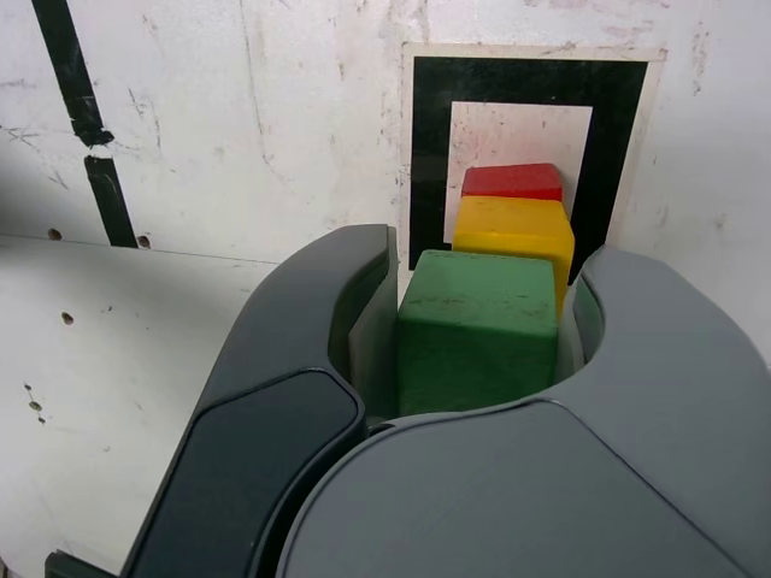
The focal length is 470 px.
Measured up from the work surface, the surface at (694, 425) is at 7.0 inches.
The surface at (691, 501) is 7.4 inches above the work surface.
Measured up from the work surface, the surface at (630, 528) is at 7.6 inches.
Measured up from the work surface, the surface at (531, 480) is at 7.4 inches.
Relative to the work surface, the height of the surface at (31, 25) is 0.0 inches.
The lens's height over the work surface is 9.0 inches.
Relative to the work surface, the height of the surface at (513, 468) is 7.3 inches.
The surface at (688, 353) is 6.4 inches above the work surface.
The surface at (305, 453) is 7.3 inches above the work surface.
